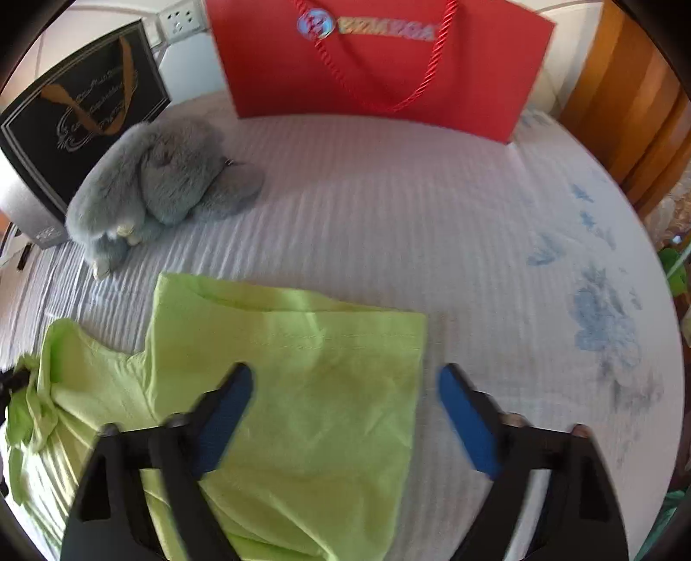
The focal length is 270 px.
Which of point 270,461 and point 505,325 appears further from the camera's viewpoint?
point 505,325

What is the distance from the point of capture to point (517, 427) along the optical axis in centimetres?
6.5

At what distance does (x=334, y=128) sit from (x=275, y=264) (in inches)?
5.40

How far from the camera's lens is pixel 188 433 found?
6.1 cm

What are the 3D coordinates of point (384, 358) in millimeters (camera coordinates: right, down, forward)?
(20, 31, 125)

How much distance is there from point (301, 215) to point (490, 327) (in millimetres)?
132

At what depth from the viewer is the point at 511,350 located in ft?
0.418

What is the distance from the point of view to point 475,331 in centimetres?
13.3

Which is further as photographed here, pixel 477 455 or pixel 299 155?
pixel 299 155

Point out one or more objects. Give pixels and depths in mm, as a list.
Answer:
- shirt [302, 389]: 120 mm
- bedspread [475, 259]: 149 mm

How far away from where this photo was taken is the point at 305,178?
0.176 m

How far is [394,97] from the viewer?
0.175 meters

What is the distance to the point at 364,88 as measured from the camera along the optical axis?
0.171 meters

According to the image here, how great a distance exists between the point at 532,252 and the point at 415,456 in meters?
0.150

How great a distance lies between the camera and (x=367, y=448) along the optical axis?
0.374 feet

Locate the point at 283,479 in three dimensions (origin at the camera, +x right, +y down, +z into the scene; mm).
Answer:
(-29, 90, 104)

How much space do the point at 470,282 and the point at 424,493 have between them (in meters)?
0.120

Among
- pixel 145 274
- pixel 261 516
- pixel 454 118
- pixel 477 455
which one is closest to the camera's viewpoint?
pixel 477 455
